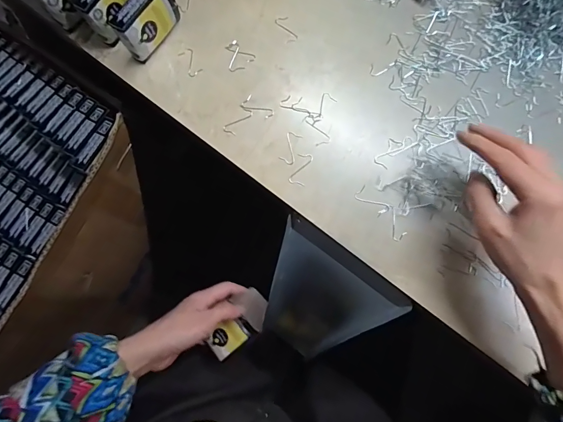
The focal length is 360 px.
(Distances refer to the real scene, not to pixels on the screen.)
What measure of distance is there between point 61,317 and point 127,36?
37.8cm

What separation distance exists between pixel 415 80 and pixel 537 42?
14.0cm

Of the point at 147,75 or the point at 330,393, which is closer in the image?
the point at 147,75

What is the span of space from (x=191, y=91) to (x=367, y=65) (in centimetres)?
19.9

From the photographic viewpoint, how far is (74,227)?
1.435 ft

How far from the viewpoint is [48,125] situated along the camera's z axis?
462 mm

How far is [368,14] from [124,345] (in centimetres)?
45.3

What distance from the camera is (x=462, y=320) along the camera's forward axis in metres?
0.332

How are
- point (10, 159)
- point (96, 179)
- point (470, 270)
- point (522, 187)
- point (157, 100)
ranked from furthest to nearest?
point (10, 159) > point (96, 179) > point (157, 100) > point (470, 270) > point (522, 187)

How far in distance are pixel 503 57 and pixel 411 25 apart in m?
0.107

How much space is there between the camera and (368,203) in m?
0.367

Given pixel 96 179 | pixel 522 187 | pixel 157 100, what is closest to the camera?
pixel 522 187

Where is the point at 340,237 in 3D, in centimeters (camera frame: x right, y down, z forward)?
(5.9, 2.5, 36.2)

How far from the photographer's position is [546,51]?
1.276ft

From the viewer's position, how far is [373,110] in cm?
39.0

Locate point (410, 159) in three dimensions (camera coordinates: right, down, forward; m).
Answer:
(0.134, -0.055, 0.375)

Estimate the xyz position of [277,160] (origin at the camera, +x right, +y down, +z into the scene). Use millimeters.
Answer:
(-4, -54, 378)

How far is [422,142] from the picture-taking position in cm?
37.7

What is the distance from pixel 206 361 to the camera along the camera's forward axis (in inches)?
19.41

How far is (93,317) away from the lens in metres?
0.600

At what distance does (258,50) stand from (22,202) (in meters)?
0.380

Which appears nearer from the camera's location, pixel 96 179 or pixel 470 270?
pixel 470 270

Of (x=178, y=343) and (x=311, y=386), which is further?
(x=311, y=386)
